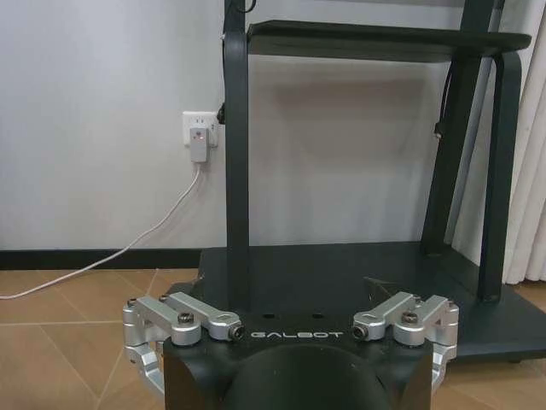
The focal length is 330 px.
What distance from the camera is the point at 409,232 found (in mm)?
990

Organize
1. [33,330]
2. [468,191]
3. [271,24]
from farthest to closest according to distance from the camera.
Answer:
[468,191] → [33,330] → [271,24]

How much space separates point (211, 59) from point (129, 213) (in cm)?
45.7

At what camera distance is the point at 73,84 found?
2.596ft

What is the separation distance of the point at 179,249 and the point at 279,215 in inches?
11.77

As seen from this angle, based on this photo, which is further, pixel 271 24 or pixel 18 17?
pixel 18 17

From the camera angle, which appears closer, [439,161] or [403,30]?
[403,30]

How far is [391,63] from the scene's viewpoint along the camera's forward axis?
0.829 metres

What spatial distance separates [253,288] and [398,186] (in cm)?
51.3

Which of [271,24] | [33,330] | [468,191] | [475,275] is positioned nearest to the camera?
[271,24]

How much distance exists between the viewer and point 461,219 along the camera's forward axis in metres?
0.903

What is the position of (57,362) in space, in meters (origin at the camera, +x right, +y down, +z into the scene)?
(-0.398, 0.293, 0.626)

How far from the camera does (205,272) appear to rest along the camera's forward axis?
2.536 feet

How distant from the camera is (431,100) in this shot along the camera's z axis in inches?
34.31

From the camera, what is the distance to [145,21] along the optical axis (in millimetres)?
760

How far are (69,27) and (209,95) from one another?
0.340m

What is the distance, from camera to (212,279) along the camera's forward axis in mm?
746

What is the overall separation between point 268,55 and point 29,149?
0.635 m

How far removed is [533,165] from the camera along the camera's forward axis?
0.782m

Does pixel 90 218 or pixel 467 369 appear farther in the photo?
pixel 90 218

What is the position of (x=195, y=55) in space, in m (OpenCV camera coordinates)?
(-0.173, -0.363, 0.791)

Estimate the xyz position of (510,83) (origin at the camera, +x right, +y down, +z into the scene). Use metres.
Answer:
(0.460, -0.236, 0.629)

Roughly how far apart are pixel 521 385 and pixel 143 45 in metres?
1.042
